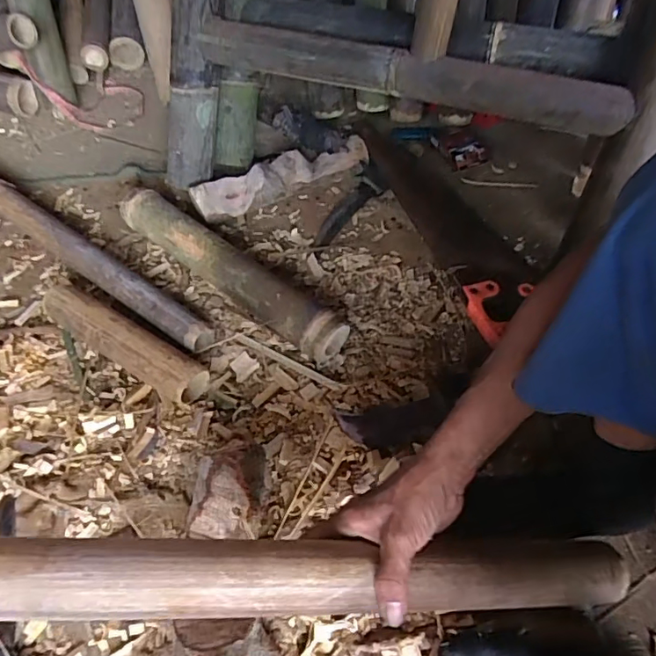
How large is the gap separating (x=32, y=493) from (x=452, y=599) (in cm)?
47.2

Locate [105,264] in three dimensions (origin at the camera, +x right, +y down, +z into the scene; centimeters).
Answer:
(-32.0, -9.2, 74.4)

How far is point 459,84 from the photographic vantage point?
2.195ft

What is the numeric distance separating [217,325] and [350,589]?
0.421 m

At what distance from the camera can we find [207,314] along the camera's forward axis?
74.2 cm

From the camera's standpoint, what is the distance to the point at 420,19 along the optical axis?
672mm

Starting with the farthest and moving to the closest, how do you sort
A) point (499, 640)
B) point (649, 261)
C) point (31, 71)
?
point (31, 71) > point (499, 640) > point (649, 261)

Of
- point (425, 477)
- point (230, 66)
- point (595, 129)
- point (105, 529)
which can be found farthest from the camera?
point (230, 66)

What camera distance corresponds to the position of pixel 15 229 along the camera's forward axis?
2.738 ft

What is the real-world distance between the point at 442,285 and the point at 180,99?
48.6cm

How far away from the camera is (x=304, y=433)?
2.124 ft

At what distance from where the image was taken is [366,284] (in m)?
0.771

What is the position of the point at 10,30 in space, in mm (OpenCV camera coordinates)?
(-509, -478, 829)

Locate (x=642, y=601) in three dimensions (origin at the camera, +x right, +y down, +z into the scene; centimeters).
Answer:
(32.4, 28.2, 53.2)

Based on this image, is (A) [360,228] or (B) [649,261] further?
(A) [360,228]

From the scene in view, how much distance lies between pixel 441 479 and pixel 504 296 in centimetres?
38.9

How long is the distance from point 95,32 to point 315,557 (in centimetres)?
105.1

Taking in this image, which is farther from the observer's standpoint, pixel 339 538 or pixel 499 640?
pixel 499 640

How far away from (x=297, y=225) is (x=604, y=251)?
59.3 centimetres

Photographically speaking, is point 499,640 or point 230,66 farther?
point 230,66

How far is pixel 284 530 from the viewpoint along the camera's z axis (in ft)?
1.874

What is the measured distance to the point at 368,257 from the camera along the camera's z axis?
0.805 meters

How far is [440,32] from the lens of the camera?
661mm
